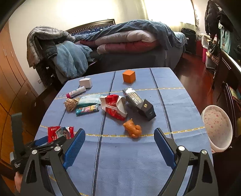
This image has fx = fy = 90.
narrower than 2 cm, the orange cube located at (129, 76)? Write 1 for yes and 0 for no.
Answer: 0
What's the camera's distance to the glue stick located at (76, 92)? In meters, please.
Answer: roughly 0.343 m
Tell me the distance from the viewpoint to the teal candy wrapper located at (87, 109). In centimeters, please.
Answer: roughly 27.0 cm
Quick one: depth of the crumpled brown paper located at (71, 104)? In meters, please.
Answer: roughly 0.283 m
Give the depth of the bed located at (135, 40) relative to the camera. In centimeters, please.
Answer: roughly 49.7 cm
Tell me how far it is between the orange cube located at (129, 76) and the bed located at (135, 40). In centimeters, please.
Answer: roughly 36.9 cm
